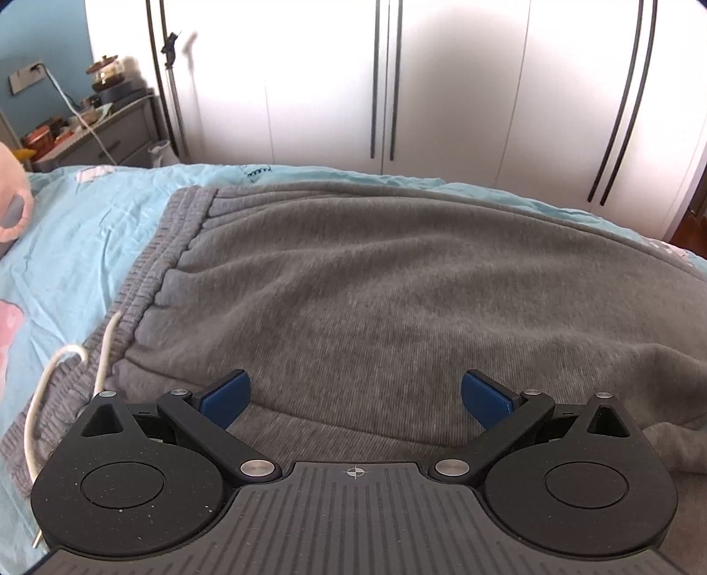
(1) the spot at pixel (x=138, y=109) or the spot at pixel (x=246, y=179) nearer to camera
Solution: the spot at pixel (x=246, y=179)
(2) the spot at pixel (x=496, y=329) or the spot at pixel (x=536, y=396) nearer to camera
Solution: the spot at pixel (x=536, y=396)
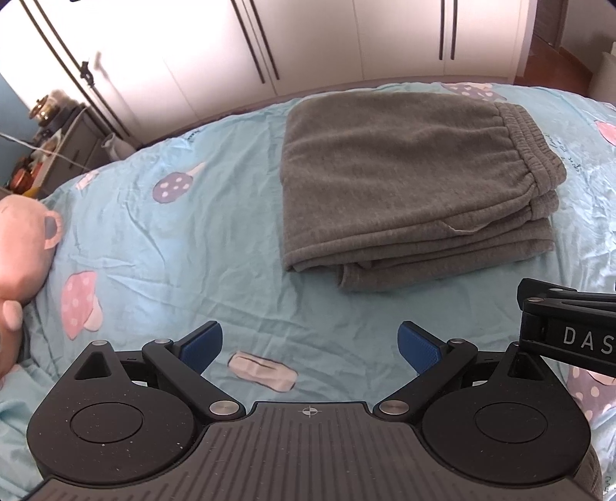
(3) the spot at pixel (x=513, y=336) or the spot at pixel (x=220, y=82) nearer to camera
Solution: the spot at pixel (x=513, y=336)
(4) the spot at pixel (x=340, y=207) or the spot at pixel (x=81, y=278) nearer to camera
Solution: the spot at pixel (x=340, y=207)
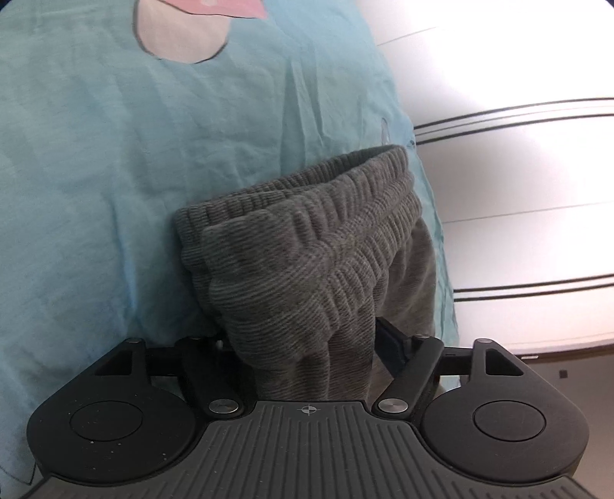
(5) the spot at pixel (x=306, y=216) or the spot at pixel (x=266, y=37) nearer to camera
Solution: the spot at pixel (x=306, y=216)
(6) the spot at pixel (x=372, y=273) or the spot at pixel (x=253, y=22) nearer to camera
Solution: the spot at pixel (x=372, y=273)
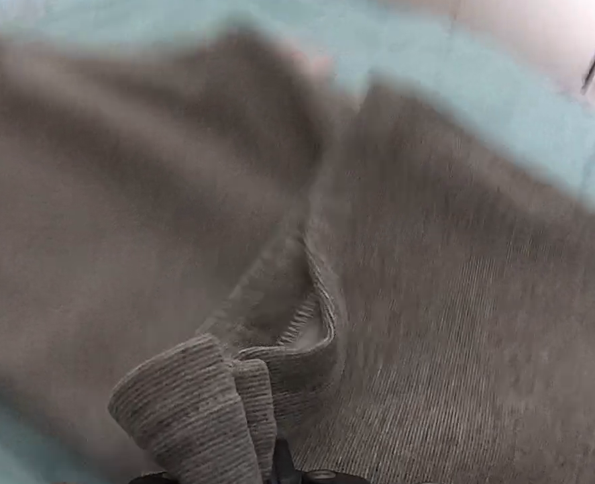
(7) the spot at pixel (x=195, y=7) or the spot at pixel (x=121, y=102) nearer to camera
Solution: the spot at pixel (x=121, y=102)
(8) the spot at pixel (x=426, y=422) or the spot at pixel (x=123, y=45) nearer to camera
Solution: the spot at pixel (x=426, y=422)
